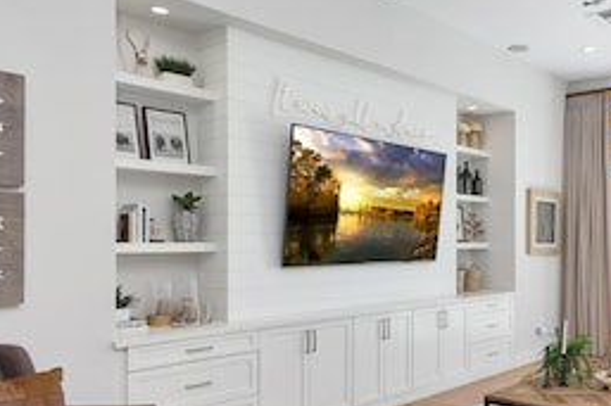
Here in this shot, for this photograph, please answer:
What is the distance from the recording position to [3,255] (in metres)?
3.35

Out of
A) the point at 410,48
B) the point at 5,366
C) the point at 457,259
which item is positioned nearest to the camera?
the point at 5,366

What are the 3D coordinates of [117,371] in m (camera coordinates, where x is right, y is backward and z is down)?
(-0.95, -3.72, 0.92)

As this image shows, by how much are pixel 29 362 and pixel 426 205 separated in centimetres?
343

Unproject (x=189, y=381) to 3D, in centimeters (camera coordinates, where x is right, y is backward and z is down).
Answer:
(-63, -395, 105)

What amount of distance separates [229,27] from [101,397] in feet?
7.87

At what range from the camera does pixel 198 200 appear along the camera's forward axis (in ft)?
15.0

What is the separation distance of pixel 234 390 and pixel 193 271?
3.01ft

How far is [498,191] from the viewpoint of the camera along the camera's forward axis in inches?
263

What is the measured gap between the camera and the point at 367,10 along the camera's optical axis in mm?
5104

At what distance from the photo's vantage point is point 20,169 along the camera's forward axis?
11.2 feet

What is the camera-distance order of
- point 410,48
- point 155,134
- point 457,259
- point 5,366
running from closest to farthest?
point 5,366 → point 155,134 → point 410,48 → point 457,259

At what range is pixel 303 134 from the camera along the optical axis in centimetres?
471

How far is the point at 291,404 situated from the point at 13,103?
2.41 m

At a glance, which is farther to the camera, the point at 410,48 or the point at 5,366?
the point at 410,48

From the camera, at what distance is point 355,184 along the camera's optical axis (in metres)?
5.06

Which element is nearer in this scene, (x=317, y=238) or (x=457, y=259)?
(x=317, y=238)

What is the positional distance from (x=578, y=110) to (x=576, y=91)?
0.25 m

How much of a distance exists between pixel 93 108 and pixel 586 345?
3.11 m

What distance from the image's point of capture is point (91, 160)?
3.71m

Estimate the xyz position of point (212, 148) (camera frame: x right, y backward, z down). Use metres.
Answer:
(-0.55, -4.56, -0.35)

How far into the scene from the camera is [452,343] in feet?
18.6
